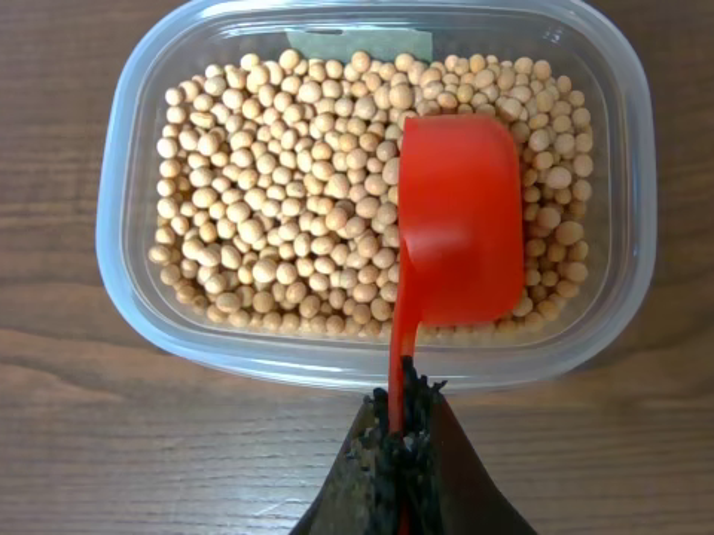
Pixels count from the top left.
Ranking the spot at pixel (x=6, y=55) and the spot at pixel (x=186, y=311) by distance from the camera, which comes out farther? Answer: The farther one is the spot at pixel (x=6, y=55).
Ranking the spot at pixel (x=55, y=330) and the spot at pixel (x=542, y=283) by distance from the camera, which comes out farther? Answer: The farther one is the spot at pixel (x=55, y=330).
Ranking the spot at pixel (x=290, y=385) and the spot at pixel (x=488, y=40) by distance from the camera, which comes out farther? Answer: The farther one is the spot at pixel (x=290, y=385).
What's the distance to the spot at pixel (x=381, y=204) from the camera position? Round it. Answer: It's 15 cm away.
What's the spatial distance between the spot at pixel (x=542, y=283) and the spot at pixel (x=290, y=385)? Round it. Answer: Around 11 cm, point to point.
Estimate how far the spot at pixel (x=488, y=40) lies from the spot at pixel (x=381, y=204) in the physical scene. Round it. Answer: The distance is about 6 cm.
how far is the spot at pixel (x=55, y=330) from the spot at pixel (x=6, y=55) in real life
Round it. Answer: Straight line: 14 cm.
